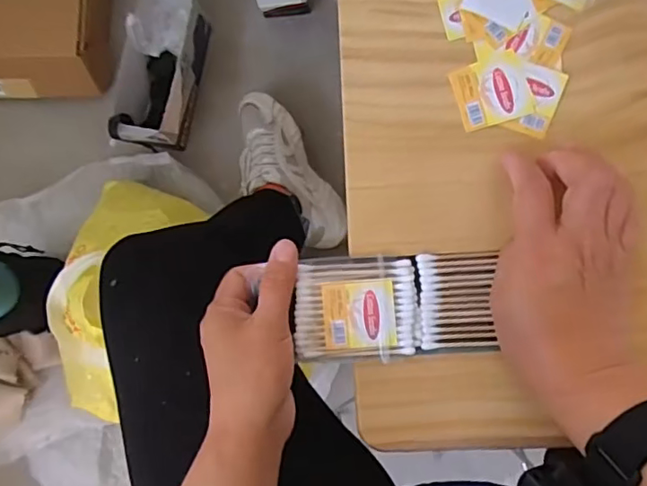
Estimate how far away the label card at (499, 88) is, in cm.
35.2
